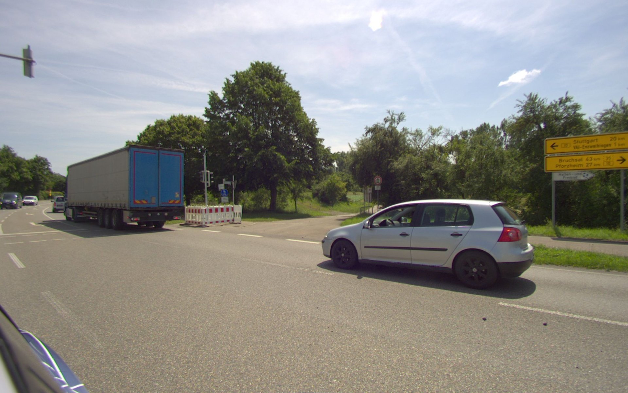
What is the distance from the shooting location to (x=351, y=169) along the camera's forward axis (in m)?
24.6

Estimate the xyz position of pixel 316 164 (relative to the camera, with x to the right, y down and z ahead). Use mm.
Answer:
(651, -2809, 30181)

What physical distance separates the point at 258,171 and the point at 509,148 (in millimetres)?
18662

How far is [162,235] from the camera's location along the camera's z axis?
14.3 m

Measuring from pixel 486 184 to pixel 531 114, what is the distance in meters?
5.55

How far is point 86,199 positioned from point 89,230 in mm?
3961

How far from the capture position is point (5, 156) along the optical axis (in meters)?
77.1

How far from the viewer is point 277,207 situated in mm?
37037

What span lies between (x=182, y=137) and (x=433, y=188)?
77.0ft

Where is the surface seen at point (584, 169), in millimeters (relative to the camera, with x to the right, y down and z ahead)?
(10009, -912, 11848)

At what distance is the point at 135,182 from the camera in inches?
569

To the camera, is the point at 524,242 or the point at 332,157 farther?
the point at 332,157

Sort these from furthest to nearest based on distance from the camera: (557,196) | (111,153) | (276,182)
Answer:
(276,182), (111,153), (557,196)

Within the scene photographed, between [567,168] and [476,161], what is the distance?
14.0 ft

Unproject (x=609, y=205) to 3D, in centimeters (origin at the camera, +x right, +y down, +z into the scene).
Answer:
(1286, 40, 1394)

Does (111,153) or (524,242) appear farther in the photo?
(111,153)

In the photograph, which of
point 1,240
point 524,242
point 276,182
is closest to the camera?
point 524,242

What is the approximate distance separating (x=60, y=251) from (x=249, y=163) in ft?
56.4

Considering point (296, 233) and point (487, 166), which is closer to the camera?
point (296, 233)

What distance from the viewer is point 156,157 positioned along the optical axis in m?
14.9

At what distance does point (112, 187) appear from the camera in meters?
16.5

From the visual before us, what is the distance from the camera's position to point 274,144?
2808cm

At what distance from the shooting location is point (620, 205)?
13.5 meters
